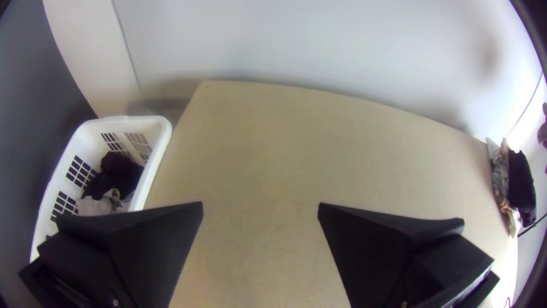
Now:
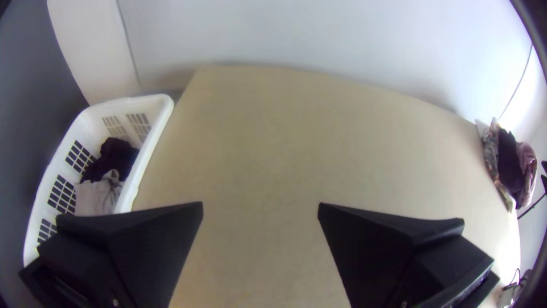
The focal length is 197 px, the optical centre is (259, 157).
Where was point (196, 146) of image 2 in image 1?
[195, 181]
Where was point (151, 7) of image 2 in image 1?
[149, 14]
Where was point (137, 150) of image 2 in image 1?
[139, 167]
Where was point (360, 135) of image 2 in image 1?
[368, 169]
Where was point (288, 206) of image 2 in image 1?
[287, 252]
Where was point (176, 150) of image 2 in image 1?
[175, 184]
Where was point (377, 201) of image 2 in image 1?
hidden
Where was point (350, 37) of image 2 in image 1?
[363, 51]
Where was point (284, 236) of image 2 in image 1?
[281, 281]
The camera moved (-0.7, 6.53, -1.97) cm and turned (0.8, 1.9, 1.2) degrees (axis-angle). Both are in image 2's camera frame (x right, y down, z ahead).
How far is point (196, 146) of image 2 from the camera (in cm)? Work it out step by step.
Match in image 1: (195, 181)
Lens distortion: small
Without the rotation = (195, 181) rotated by (-0.8, -1.9, -1.2) degrees = (188, 186)
Disparity in y = 186 - 146 = 40 px
Pixels from centre = 186 - 157 = 29 px
Depth = (focal length × move down - pixels from centre × move ahead) / disparity = (197 × 6.53 - 29 × (-1.97)) / 40 = (1286.41 - (-57.13)) / 40 = 1343.54 / 40 = 33.6 cm
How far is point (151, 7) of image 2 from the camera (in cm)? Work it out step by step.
Match in image 1: (149, 14)
Lens distortion: too large to triangulate
Depth by eye ≈ 42.7 cm
